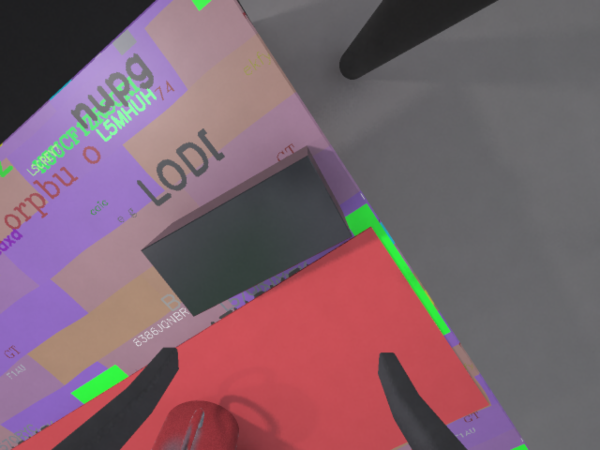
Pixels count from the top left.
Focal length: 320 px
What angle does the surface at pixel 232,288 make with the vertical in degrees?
90 deg
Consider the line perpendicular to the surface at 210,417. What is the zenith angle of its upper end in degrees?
89 deg
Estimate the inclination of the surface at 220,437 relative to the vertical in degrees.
1 deg
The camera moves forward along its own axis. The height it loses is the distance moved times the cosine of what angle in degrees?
20 deg
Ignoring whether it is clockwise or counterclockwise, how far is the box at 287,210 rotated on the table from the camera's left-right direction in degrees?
29 deg
